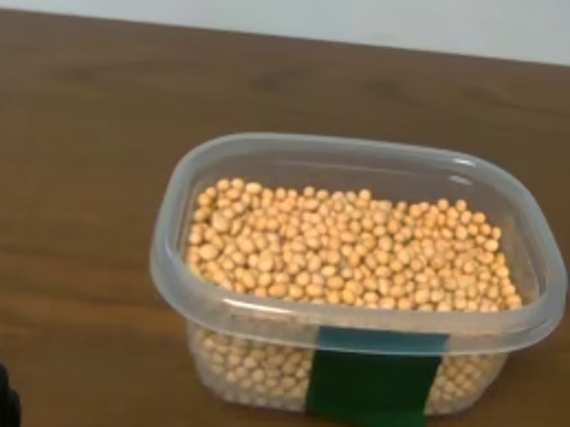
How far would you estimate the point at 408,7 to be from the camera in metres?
0.589

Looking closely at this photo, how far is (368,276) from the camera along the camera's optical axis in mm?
292

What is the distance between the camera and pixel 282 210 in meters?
0.320

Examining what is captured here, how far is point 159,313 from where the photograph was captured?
1.122 feet

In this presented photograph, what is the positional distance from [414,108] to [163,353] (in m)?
0.287

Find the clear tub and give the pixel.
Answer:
(544, 293)

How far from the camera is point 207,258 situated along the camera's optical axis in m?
0.285

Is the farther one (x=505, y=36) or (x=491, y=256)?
(x=505, y=36)

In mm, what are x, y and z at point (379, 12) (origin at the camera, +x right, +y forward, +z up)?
(81, 592, 172)

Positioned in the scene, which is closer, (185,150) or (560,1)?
(185,150)

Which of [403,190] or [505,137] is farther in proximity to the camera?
[505,137]

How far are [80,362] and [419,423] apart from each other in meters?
0.144

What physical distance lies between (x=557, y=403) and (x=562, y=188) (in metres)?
0.184

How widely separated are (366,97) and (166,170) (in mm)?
175

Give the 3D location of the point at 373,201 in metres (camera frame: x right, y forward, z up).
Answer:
(0.042, 0.333, 0.006)

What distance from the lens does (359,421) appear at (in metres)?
0.294

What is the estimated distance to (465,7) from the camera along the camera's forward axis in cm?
58.9

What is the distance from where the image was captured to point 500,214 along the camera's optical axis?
323mm
